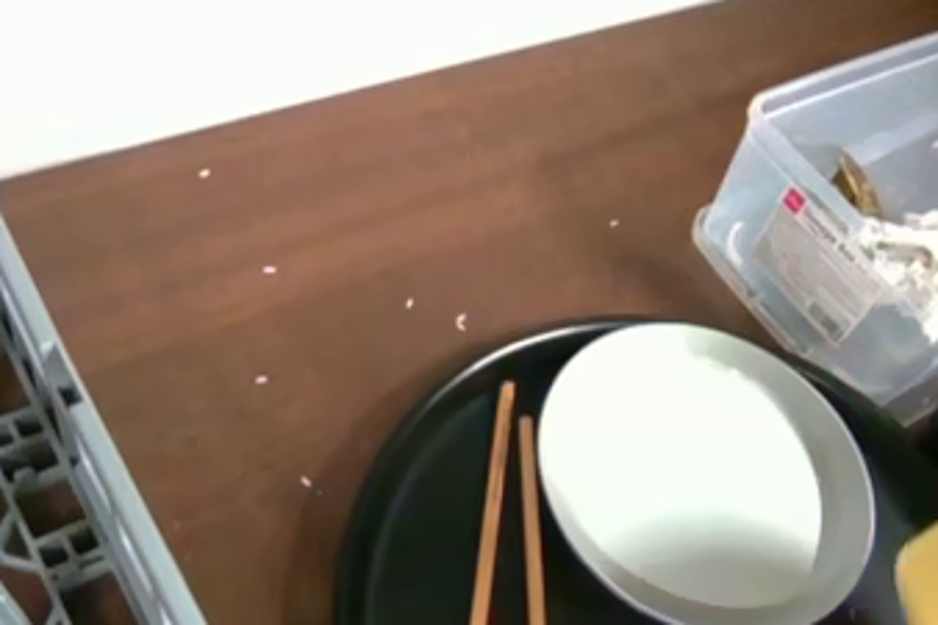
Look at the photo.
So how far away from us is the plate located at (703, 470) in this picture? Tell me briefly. The distance between the lens and the plate located at (703, 470) is 49.8 cm.
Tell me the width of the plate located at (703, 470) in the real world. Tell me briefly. Measured across, the plate located at (703, 470) comes to 18.8 cm.
